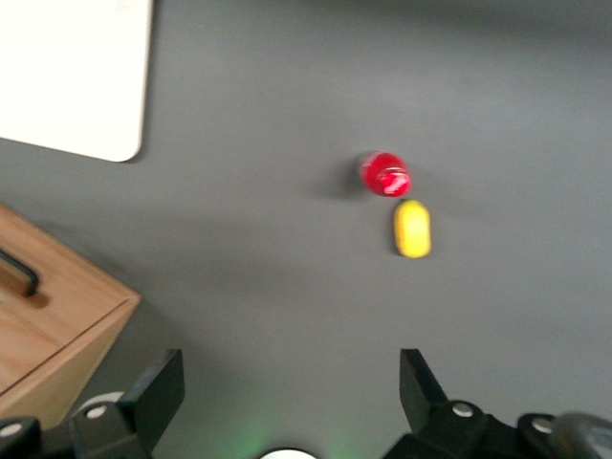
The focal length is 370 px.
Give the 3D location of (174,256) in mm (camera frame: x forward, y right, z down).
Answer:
(585, -216, 43)

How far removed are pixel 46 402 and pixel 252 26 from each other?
571 mm

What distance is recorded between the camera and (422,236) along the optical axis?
511mm

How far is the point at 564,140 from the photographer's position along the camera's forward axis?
0.51 metres

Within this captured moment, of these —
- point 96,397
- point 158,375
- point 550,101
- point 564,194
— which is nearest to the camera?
point 158,375

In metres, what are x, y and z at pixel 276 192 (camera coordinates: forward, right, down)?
(0.551, -0.050, -0.056)

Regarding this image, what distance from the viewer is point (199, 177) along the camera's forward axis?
549 millimetres

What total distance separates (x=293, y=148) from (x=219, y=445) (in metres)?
0.56

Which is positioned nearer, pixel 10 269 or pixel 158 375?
pixel 158 375

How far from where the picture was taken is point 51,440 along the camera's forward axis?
9.4 centimetres

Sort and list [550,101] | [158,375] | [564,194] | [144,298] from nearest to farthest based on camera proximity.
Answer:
[158,375]
[550,101]
[564,194]
[144,298]

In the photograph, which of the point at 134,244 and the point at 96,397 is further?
the point at 96,397

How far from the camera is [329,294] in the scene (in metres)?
0.59

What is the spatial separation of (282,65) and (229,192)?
195mm

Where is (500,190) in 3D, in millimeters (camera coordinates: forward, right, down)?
(536, 278, -57)

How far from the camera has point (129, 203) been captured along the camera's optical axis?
0.56 m

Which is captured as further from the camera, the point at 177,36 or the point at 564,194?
the point at 564,194

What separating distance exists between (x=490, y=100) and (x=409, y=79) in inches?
4.54

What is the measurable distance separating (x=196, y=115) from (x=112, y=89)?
123 mm

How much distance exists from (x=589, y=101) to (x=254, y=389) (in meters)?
0.68

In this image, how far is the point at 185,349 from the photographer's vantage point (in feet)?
2.06

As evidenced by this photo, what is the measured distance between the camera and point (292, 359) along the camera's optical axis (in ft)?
2.05

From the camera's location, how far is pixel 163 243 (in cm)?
58.0
